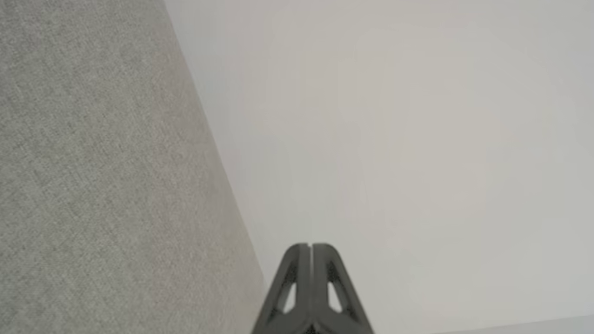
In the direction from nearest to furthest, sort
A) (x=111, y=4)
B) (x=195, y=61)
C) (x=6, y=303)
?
(x=6, y=303), (x=111, y=4), (x=195, y=61)

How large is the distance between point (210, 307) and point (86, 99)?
7.18 inches

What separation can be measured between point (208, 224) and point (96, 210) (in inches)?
5.56

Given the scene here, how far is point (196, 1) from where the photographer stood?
0.546 meters

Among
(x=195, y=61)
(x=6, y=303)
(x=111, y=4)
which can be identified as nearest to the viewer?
(x=6, y=303)

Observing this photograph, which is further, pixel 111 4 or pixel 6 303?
pixel 111 4

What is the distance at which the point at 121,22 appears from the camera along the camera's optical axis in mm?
292

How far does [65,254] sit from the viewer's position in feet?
0.654

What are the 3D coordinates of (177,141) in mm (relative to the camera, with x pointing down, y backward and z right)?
(-20, -336, -92)

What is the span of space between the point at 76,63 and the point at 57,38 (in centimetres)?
1.6

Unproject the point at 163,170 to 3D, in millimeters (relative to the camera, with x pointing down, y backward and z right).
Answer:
(2, -303, -93)

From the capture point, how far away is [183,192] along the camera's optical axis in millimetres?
325

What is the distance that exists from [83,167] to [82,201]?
18 millimetres

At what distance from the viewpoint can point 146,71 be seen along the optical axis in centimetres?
31.0

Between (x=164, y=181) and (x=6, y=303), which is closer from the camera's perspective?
(x=6, y=303)

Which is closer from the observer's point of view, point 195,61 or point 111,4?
point 111,4

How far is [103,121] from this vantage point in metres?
0.247

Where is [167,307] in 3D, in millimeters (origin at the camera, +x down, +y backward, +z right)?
(90, -273, -83)

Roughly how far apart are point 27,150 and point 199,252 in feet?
0.541

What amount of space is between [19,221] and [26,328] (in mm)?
44

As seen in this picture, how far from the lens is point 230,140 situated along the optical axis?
65.2 centimetres

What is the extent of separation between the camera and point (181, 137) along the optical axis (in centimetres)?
34.5

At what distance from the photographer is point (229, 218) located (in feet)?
1.394
